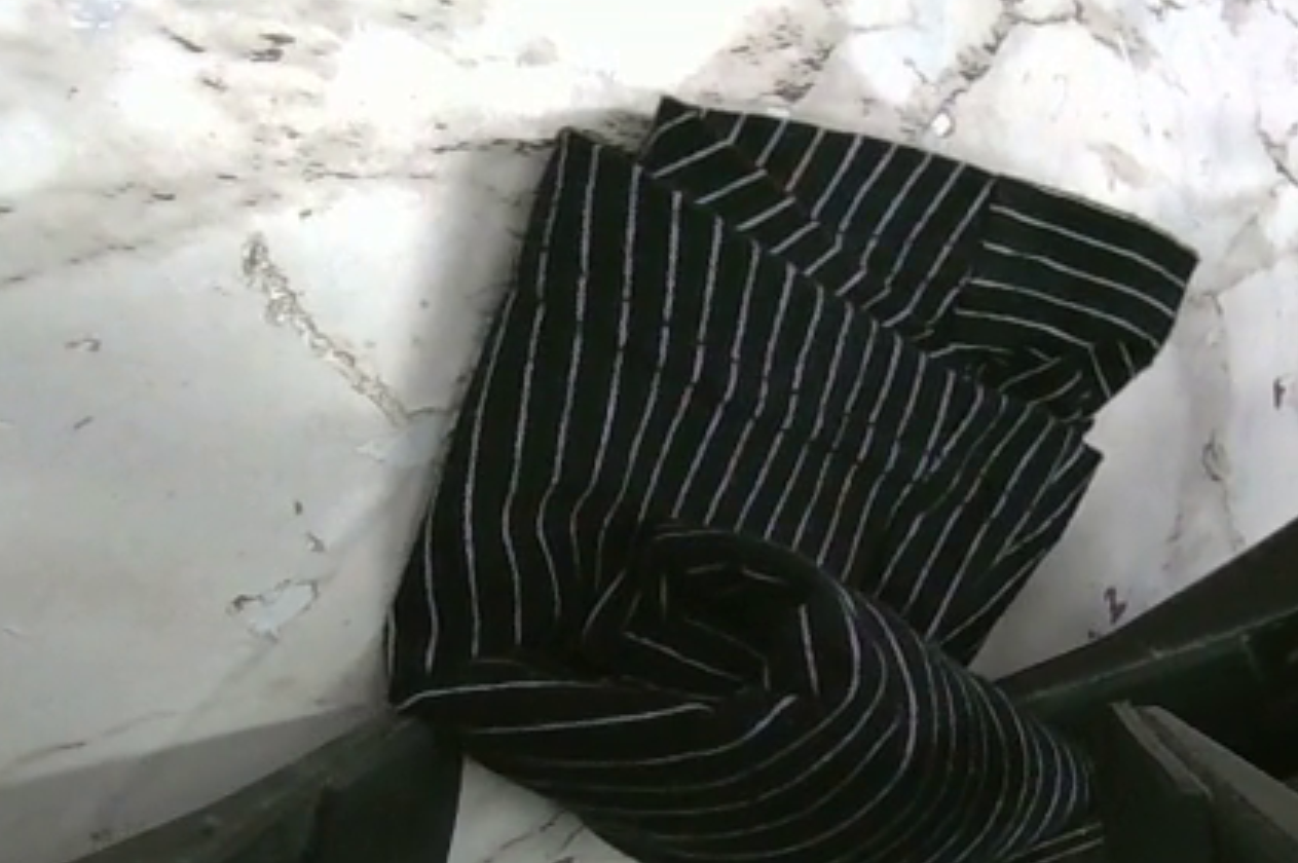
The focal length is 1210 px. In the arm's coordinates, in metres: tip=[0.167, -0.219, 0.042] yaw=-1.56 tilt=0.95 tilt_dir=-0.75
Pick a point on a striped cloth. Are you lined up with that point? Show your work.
Striped cloth: pixel (766, 457)
Spot straight below the gripper: (772, 735)
Error right in the picture ~ 0.023 m
Error up in the picture ~ 0.029 m
Picture right, in the arm's axes = (cos(yaw), sin(yaw)) = (cos(-1.56), sin(-1.56)) = (0.011, -1.000)
Picture up, in the arm's axes = (-sin(yaw), cos(yaw)) = (1.000, 0.011)
Move = error right * picture right + error up * picture up = 0.023 * (0.011, -1.000) + 0.029 * (1.000, 0.011) = (0.029, -0.023) m
Goal = tip + move = (0.167, -0.219) + (0.029, -0.023) = (0.196, -0.242) m
Length of the move = sqrt(0.029**2 + (-0.023)**2) = 0.037 m
Lined up (within 0.02 m)? 0.037 >= 0.02, so no
